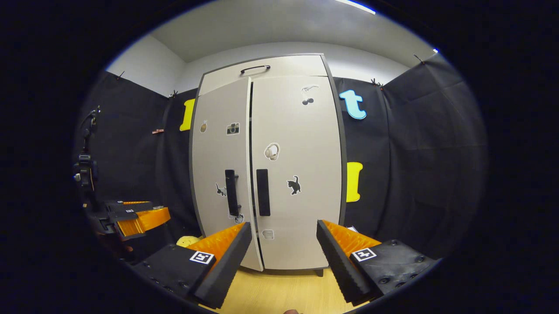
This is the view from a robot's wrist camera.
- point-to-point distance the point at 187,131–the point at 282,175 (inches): 35
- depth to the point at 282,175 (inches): 15
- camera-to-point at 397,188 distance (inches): 29
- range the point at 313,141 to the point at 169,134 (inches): 43
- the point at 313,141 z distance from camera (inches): 15
